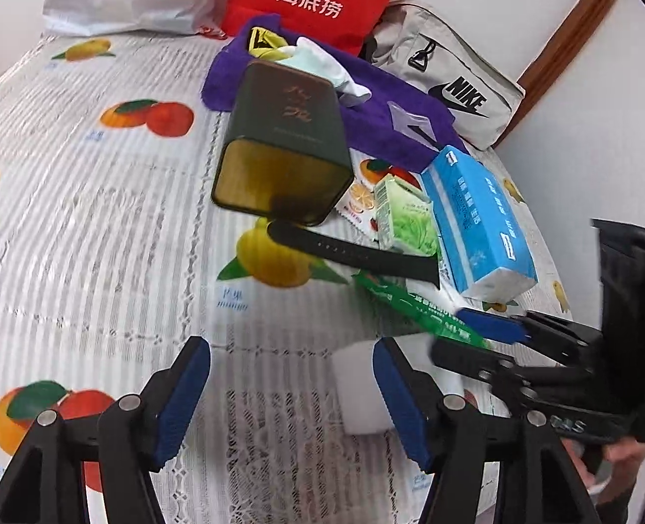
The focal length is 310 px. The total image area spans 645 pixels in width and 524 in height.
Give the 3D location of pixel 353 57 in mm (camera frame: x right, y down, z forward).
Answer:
(55, -314, 392)

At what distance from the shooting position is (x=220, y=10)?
0.321 metres

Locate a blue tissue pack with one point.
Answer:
[481,222]

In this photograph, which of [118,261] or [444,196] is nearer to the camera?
[118,261]

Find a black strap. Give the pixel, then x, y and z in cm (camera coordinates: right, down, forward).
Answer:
[355, 256], at (2.5, -0.4, 22.4)

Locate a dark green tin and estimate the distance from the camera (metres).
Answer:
[286,142], 0.162 metres

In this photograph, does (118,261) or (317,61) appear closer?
(118,261)

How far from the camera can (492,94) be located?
0.461 metres

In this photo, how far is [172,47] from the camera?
0.274m

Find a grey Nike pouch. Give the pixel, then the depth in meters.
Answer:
[450, 78], 0.423 meters

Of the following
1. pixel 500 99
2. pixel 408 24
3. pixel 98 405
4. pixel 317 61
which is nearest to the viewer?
pixel 98 405

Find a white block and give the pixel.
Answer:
(355, 390)

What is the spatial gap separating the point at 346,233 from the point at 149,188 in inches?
5.90

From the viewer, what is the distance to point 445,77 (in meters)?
0.422

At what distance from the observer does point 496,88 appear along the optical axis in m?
0.458

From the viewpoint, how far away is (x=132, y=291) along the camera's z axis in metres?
0.141

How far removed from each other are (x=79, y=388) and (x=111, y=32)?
0.419 m

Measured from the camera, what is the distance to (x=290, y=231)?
0.210 metres

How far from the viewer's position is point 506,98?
1.569 ft

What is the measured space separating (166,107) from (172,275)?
0.548 feet

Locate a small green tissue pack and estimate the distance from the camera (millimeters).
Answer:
(406, 222), 234 millimeters

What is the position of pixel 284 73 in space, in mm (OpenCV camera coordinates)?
(-26, -149, 207)

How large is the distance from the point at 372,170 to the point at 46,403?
0.323 m
